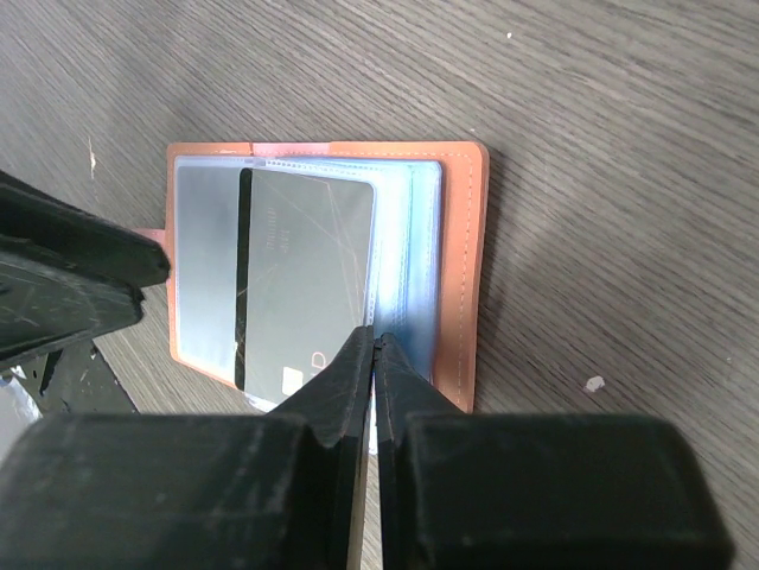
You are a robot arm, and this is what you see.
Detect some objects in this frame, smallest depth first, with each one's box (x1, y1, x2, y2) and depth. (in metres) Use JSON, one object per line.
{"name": "orange leather card holder", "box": [165, 141, 489, 412], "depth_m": 0.127}
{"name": "gray card", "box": [236, 169, 375, 404], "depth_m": 0.157}

